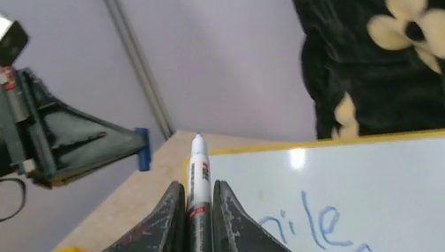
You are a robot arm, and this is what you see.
Measured from the camera, the marker at (198,178) is 15 cm away.
Between the marker at (198,178) and the spot at (423,249), the distance is 32 cm.
The spot at (423,249) is at a depth of 37 cm.
For the spot at (391,60) versus the spot at (60,53), closer to the camera is the spot at (391,60).
The front-to-back separation from the spot at (253,195) back to the spot at (143,183) is 45 cm.
The z-distance from the camera to the spot at (41,157) is 30 cm.
